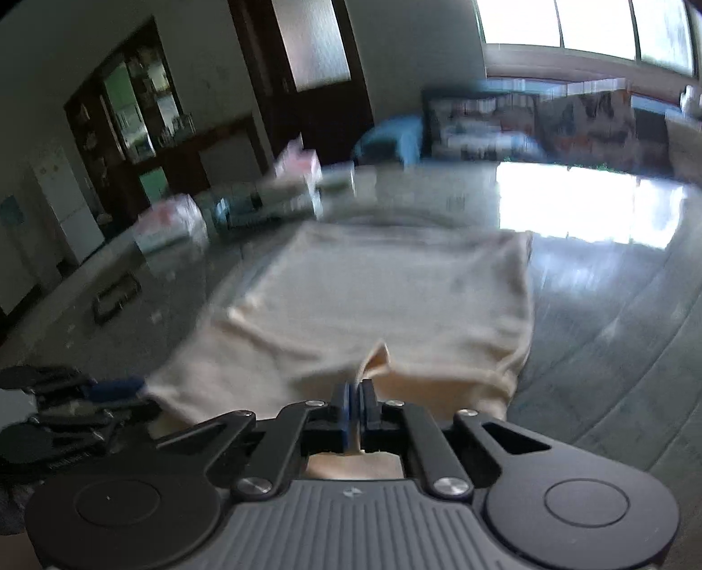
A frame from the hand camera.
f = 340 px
The distance separating the garment at (375,288) and the point at (329,54) is roughly 2582 mm.
The camera sees the garment at (375,288) at a depth of 323 mm.
Depth-wise, of the point at (539,184) and the point at (326,337), the nearer is the point at (326,337).
The point at (562,124) is at a depth of 1421 mm.
Between the point at (609,161) and the point at (329,54), the lens is nearest to the point at (609,161).
The point at (557,397) lies at roughly 182 mm from the camera.
In the real scene, the point at (609,161) and the point at (562,124) are separated by 326 mm, point to point.
